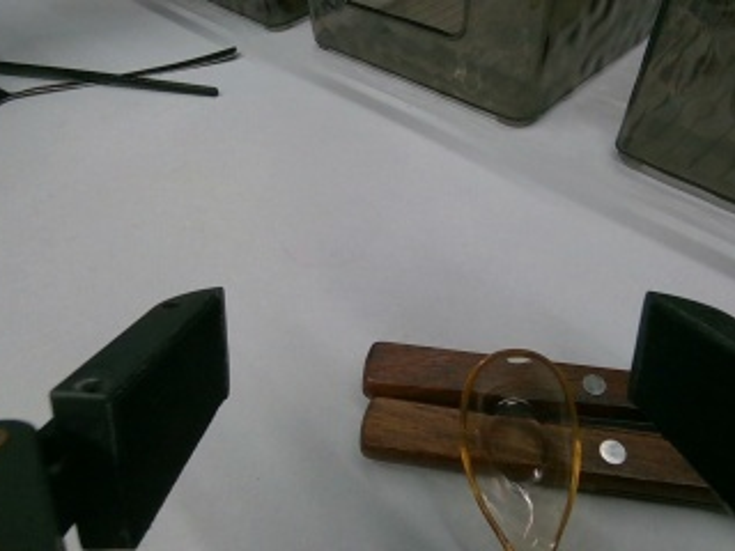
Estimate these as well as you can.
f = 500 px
Is point (x=694, y=508) more in the foreground than point (x=173, y=483)? (yes/no)
No
Find the depth of the wooden-handled cutlery at (x=534, y=432).
About 0.123 meters
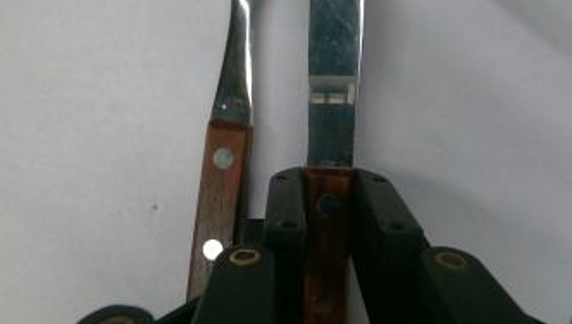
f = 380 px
Is the matching wooden-handled steel fork at (x=226, y=171) more in the foreground than the brown riveted wooden handle at (x=326, y=223)? (yes/no)
No
Find the depth of point (x=195, y=42).
About 0.115 meters
